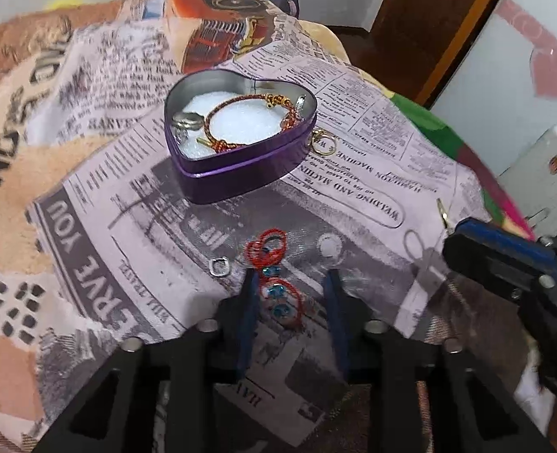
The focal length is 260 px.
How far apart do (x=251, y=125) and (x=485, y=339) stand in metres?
0.200

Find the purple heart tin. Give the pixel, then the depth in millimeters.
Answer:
(246, 176), 138 millimeters

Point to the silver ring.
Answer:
(220, 266)

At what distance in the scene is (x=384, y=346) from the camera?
67 mm

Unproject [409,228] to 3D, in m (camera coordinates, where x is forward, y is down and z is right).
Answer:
(0.138, 0.002, 0.076)

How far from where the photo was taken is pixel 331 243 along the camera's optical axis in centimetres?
13.2

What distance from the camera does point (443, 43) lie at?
1.095 meters

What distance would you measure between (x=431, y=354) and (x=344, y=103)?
20.3 cm

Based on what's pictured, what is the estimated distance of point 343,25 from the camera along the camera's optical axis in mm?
1513

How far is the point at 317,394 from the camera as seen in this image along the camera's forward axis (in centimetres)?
9.2

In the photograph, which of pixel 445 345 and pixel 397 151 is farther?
pixel 397 151

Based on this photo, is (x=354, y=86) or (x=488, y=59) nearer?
(x=354, y=86)

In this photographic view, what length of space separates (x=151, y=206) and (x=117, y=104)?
0.112m

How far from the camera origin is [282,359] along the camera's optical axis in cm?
10.1

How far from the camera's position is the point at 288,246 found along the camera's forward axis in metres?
0.131

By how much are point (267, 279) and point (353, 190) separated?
0.075m

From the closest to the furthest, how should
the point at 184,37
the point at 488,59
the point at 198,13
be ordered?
the point at 184,37 < the point at 198,13 < the point at 488,59

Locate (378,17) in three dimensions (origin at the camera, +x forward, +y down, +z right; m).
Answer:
(1.398, -1.585, 0.739)

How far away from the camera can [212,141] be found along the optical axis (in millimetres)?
141
